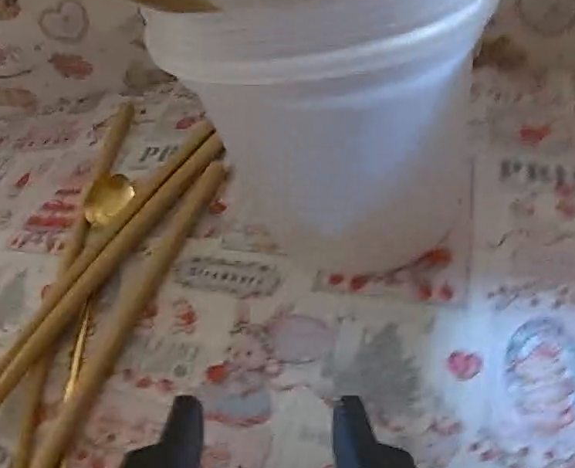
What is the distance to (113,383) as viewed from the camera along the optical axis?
0.520 ft

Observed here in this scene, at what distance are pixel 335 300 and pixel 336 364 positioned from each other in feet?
0.078

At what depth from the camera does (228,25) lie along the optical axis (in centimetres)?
8.9

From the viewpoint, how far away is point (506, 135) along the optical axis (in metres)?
0.192

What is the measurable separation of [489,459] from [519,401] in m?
0.020

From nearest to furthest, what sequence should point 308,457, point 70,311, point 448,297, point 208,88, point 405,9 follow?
point 405,9, point 208,88, point 308,457, point 448,297, point 70,311

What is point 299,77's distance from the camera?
9.3 cm

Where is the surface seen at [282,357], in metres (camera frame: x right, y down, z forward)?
(-0.002, 0.040, 0.152)

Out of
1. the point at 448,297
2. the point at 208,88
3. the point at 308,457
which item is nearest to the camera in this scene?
the point at 208,88

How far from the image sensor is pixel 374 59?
0.091 metres

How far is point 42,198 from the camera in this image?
24.3cm

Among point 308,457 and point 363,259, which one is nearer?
point 308,457

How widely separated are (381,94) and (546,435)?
0.345 feet

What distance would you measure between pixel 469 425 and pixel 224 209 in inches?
5.11

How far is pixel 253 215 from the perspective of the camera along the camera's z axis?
194 millimetres

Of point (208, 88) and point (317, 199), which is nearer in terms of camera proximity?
point (208, 88)

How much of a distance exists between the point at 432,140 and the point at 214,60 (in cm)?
6.0

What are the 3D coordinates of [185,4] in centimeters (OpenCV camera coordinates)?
(-2.4, -5.7, 10.5)

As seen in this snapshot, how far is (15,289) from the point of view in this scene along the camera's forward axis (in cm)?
20.4

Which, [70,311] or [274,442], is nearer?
[274,442]

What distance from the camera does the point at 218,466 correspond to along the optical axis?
132 millimetres

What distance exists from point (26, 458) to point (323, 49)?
0.169m

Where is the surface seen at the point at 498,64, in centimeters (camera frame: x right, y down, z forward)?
(11.1, -9.2, 22.3)
